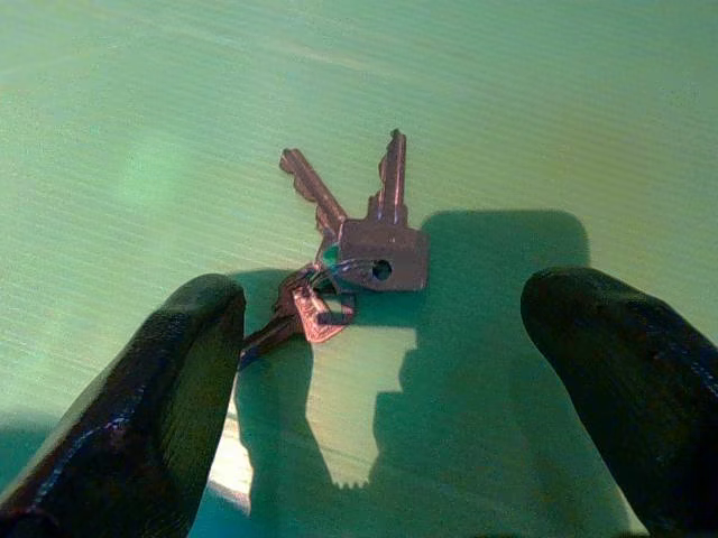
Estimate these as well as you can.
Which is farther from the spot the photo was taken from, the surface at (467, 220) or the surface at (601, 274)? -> The surface at (467, 220)
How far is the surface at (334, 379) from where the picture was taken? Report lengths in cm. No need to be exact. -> 11 centimetres
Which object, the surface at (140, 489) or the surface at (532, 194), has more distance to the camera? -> The surface at (532, 194)
